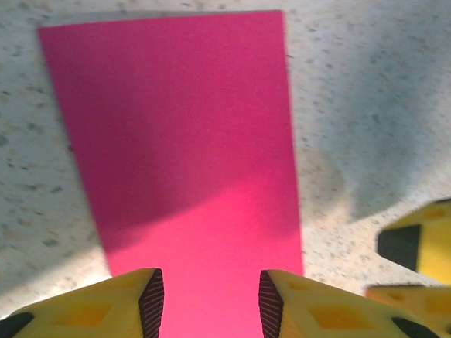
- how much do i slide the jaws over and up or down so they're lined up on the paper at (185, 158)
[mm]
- 10 mm to the left / 25 mm up
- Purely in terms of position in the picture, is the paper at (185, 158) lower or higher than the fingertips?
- higher
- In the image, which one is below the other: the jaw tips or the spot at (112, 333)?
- the spot at (112, 333)
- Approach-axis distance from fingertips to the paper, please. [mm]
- about 38 mm
